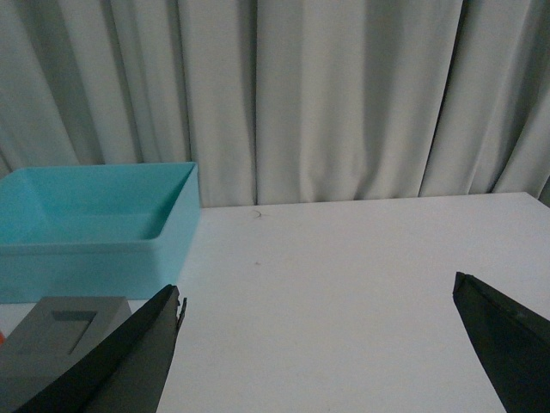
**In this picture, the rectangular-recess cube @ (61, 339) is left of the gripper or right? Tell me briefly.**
Looks like left.

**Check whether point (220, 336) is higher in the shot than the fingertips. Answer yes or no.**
No.

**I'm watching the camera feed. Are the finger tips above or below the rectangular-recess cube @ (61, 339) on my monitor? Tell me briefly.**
The finger tips appear above the rectangular-recess cube @ (61, 339) in the picture.

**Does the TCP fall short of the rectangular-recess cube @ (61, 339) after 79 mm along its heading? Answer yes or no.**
Yes.

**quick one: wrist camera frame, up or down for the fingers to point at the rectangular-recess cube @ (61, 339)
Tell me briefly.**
Down, as the camera sees it.

